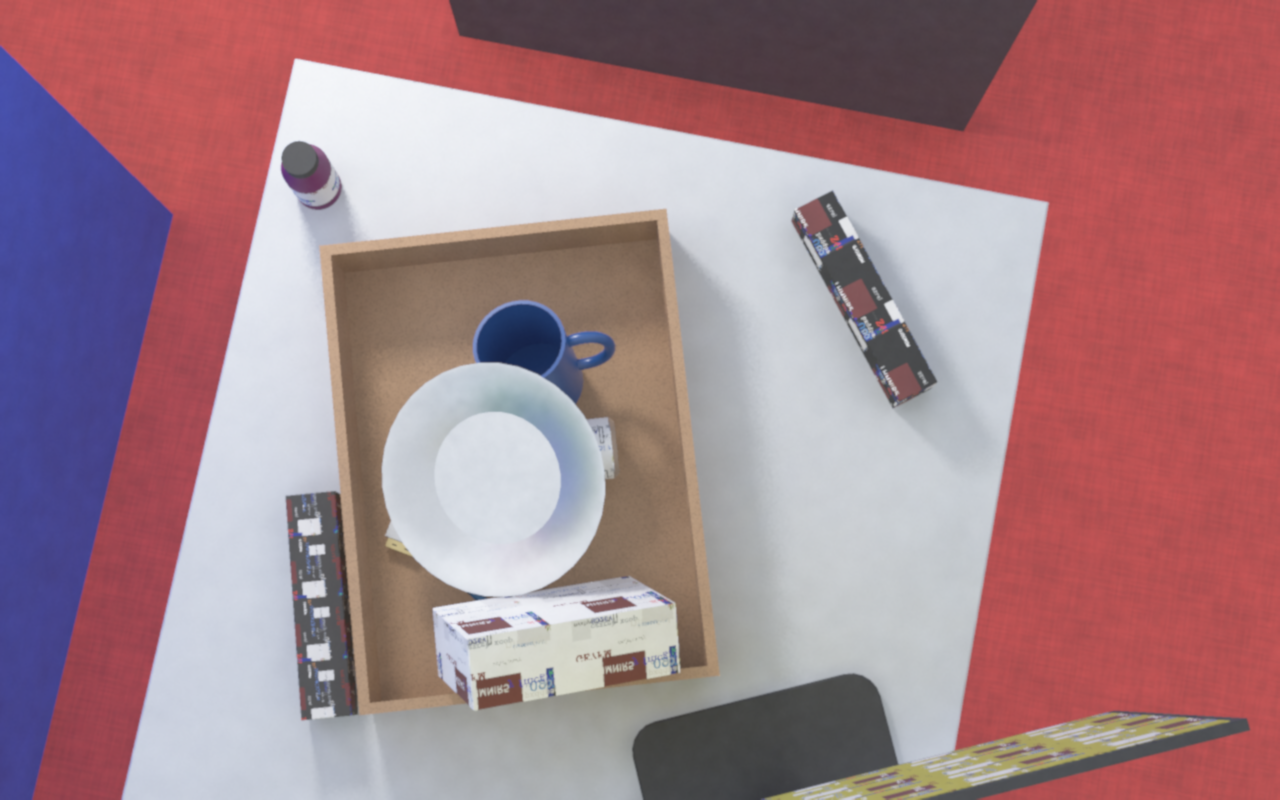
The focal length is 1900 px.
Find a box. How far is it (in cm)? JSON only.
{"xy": [555, 641], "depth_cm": 151.1}
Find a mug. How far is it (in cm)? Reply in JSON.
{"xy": [538, 345], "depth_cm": 168.4}
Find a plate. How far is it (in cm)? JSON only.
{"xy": [493, 479], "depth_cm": 160.1}
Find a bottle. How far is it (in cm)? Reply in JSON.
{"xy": [310, 175], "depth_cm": 163.0}
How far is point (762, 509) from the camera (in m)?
1.67
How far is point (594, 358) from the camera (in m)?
1.65
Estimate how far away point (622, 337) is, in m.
1.69
